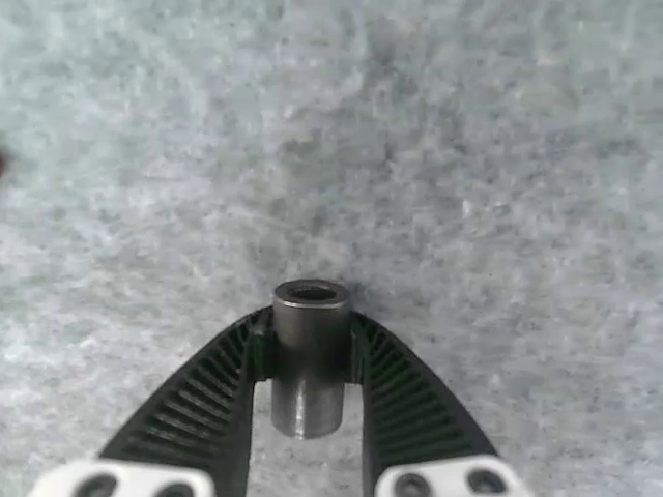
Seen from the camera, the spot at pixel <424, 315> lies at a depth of 122 millimeters.
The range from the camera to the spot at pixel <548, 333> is 123 millimeters.
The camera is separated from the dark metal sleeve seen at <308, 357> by 107 millimeters.
